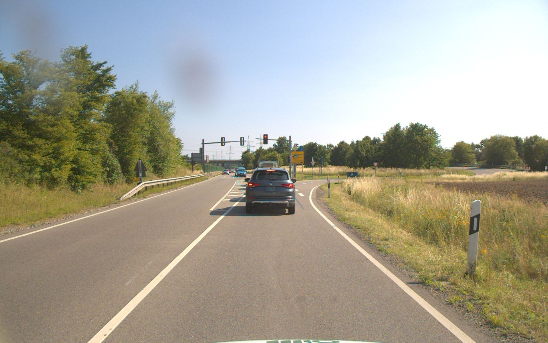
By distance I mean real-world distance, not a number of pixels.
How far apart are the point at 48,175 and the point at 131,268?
1566 cm

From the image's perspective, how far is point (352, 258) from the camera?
26.5ft

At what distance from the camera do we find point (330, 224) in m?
13.5

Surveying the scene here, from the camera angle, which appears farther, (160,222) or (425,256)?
(160,222)

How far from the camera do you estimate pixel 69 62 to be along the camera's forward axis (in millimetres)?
24642

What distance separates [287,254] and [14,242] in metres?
5.71

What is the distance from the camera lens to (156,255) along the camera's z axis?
8123 millimetres

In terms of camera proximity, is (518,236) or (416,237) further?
(416,237)

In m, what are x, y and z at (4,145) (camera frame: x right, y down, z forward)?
(-11.06, -0.88, 18.63)

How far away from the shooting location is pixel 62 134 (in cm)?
2196

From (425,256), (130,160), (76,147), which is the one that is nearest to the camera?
(425,256)

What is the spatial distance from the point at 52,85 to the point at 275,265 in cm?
2218

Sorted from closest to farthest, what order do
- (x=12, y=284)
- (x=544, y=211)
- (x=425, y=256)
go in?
(x=12, y=284) → (x=425, y=256) → (x=544, y=211)

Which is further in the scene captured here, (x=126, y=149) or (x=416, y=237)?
(x=126, y=149)

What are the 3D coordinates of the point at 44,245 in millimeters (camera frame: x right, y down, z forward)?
(-4655, 1449, 9182)

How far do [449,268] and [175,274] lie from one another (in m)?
4.20

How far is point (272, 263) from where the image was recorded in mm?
7626

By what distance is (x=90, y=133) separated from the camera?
25067mm

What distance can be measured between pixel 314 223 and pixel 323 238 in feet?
10.4

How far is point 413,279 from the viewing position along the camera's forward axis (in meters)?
6.59

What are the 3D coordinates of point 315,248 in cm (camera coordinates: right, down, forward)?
(72, 150, 907)

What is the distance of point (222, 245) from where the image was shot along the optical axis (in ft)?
30.4

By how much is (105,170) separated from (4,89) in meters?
8.91
